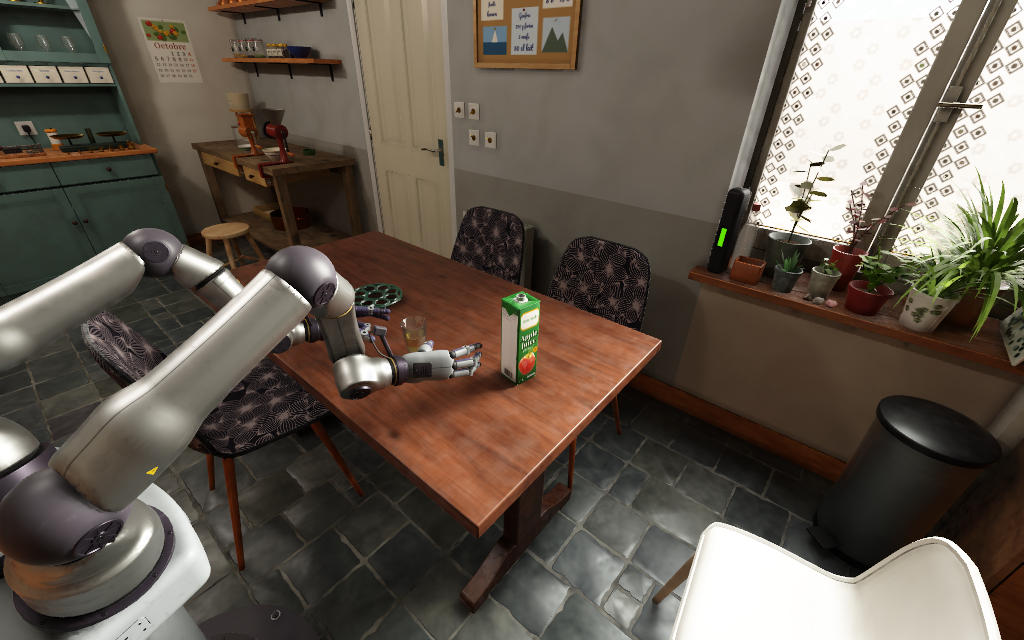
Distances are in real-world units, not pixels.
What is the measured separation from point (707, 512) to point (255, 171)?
10.994 ft

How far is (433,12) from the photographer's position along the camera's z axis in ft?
7.179

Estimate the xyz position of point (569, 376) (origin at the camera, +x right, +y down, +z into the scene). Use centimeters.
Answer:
(15.1, 14.8, 109.8)

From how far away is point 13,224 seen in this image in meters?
2.650

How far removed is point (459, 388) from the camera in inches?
41.18

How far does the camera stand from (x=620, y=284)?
5.430ft

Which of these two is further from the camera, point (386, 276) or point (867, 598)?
point (386, 276)

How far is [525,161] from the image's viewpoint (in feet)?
7.049

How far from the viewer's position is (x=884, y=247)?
60.54 inches

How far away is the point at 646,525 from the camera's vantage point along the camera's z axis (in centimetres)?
155.0

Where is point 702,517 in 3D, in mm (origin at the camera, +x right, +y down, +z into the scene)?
(721, 747, 1584)

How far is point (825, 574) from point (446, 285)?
1.305m

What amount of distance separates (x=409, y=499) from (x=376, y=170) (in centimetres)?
234.7

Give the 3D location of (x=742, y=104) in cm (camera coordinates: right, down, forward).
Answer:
(80.8, -75.6, 146.9)

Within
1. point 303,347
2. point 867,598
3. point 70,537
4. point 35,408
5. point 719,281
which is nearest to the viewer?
point 70,537

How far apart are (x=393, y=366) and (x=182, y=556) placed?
0.429 meters

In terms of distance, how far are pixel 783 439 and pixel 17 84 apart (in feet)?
15.669

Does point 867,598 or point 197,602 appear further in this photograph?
point 197,602

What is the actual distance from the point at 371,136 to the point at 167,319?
1.799 meters

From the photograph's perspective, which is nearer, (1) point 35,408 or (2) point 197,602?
(2) point 197,602

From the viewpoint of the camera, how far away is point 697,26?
1.468m

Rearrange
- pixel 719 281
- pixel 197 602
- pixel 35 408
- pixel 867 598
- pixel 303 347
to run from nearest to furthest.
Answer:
1. pixel 867 598
2. pixel 303 347
3. pixel 197 602
4. pixel 719 281
5. pixel 35 408

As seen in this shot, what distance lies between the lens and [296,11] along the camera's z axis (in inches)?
114.54
